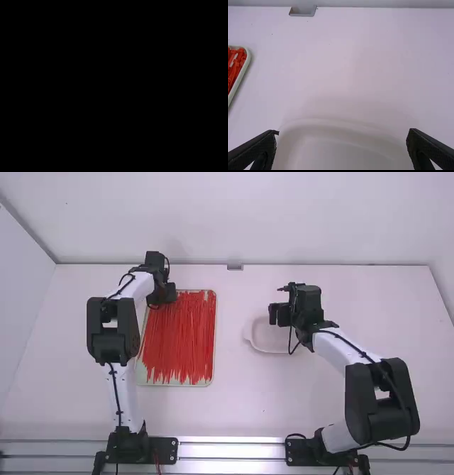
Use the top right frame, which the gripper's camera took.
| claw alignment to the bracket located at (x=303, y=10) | Left: 9.8 centimeters / up: 9.3 centimeters |
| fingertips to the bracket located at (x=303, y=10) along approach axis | 31.9 centimeters |
